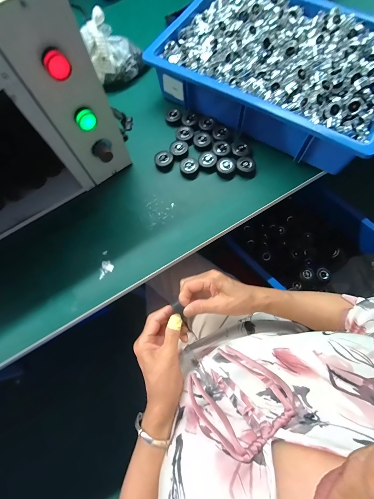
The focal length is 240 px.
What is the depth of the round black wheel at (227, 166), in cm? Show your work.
Endpoints: (225, 157), (225, 179)
True span ≈ 4.4 cm
Span in pixels = 179 - 157 = 22 px
Distance from the camera = focal length × true span / span in pixels = 240 × 4.4 / 22 = 48.0 cm
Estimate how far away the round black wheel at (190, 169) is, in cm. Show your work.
Endpoints: (189, 157), (189, 179)
True span ≈ 4.3 cm
Span in pixels = 179 - 157 = 22 px
Distance from the camera = focal length × true span / span in pixels = 240 × 4.3 / 22 = 46.9 cm
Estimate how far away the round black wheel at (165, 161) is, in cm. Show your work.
Endpoints: (164, 150), (164, 172)
True span ≈ 4.5 cm
Span in pixels = 172 - 150 = 22 px
Distance from the camera = focal length × true span / span in pixels = 240 × 4.5 / 22 = 49.1 cm
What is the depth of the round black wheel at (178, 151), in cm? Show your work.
Endpoints: (178, 140), (179, 160)
True span ≈ 4.2 cm
Span in pixels = √((179 - 178)² + (160 - 140)²) = 20 px
Distance from the camera = focal length × true span / span in pixels = 240 × 4.2 / 20 = 50.4 cm
